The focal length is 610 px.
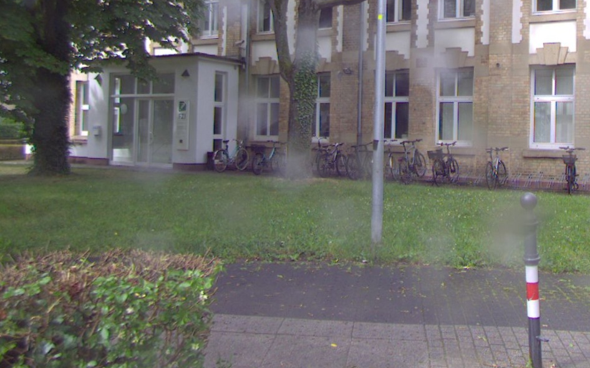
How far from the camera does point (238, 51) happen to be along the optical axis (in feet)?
73.2

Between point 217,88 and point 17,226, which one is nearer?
point 17,226

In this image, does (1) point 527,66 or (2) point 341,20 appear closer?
(1) point 527,66

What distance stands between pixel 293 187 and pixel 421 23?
8.83 m

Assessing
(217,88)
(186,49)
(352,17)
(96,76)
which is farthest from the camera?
(96,76)

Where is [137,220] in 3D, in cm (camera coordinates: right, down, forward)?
(-187, 40, 790)

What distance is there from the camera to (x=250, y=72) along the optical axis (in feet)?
72.9

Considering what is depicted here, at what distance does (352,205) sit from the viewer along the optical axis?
354 inches

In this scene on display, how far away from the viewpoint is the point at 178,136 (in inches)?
835

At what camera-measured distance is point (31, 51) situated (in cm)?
1366

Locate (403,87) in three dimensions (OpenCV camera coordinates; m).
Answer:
(4.11, -3.52, 22.89)

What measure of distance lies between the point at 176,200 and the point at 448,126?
11.1 m

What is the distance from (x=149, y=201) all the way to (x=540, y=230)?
555cm

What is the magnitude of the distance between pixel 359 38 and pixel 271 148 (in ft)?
14.6

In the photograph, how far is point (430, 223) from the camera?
7.48 meters

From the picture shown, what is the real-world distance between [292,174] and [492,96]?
683 cm

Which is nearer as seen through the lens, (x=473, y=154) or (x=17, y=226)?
(x=17, y=226)

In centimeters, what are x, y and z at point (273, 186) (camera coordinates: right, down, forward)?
(-37, 4, 1182)

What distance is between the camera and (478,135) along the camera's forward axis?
56.5ft

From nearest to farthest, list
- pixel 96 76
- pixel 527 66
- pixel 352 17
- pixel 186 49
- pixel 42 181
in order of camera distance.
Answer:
pixel 42 181
pixel 527 66
pixel 352 17
pixel 186 49
pixel 96 76

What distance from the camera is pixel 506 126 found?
54.8 feet

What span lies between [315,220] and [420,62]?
37.8 ft

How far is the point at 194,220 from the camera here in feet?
25.5
